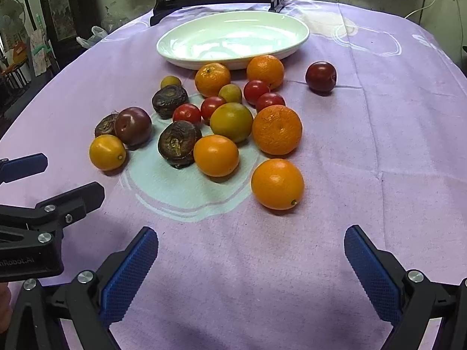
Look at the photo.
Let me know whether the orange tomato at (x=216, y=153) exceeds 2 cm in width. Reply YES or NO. YES
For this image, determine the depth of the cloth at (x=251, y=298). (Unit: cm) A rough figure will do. The distance from the camera to the cloth at (x=251, y=298) comes out to 13 cm.
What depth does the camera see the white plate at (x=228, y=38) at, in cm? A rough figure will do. The distance from the camera to the white plate at (x=228, y=38) is 38 cm.
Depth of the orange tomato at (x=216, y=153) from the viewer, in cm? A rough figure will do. The z-distance from the camera to the orange tomato at (x=216, y=153) is 18 cm.
